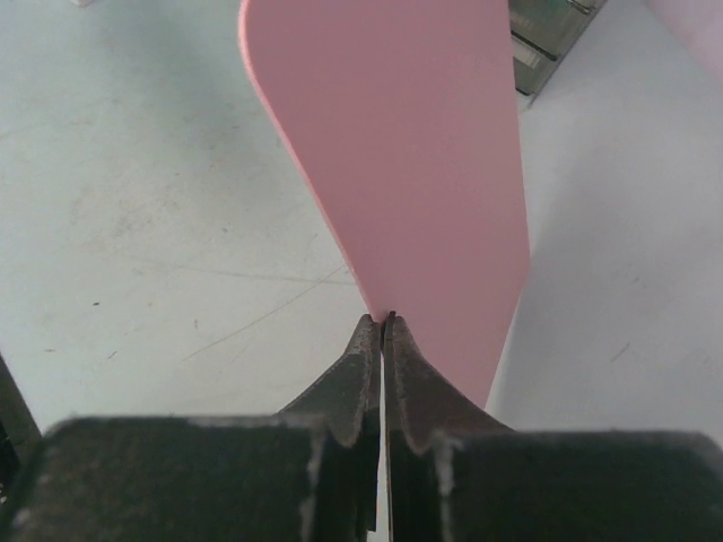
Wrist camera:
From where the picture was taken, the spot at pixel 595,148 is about 46 cm away.
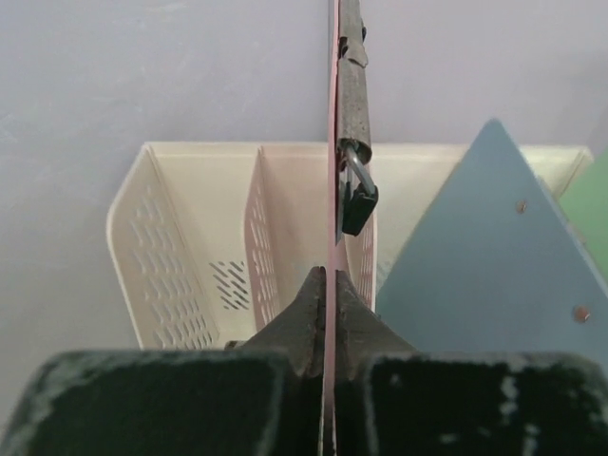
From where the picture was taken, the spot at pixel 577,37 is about 49 cm away.
